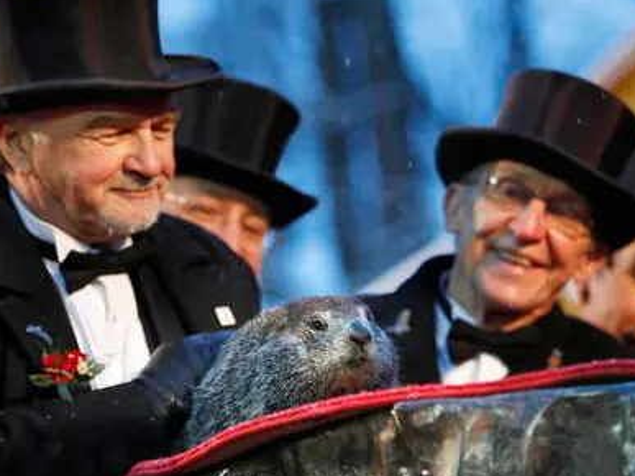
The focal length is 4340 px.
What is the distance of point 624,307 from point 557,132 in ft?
4.40

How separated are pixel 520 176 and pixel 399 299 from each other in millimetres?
677

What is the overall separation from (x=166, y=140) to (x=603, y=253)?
108 inches

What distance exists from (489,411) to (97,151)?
3618 millimetres

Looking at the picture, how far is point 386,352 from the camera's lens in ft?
27.0

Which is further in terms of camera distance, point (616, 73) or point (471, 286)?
point (616, 73)

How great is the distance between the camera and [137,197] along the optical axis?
32.3ft

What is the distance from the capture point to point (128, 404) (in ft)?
28.7

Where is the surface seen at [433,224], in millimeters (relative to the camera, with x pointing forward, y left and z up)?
(26994, -725, 87)

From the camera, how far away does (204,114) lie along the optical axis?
13.0 meters

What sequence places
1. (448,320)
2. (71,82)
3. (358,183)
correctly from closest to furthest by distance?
1. (71,82)
2. (448,320)
3. (358,183)

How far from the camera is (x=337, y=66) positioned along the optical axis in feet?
93.1

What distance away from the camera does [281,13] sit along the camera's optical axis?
28.9 meters

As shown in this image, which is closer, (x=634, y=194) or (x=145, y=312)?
(x=145, y=312)

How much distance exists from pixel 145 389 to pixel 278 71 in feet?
64.1

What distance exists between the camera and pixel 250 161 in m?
13.0

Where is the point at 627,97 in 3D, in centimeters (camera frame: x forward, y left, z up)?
(1674, -120, 54)

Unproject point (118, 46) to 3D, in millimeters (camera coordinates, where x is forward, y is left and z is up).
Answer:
(10100, 462, 445)

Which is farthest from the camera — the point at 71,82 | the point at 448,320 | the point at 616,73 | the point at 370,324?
the point at 616,73

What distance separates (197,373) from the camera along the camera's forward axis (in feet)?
29.2

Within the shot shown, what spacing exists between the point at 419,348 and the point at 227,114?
1.51 meters

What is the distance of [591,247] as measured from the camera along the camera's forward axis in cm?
1251

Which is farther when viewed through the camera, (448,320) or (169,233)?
(448,320)
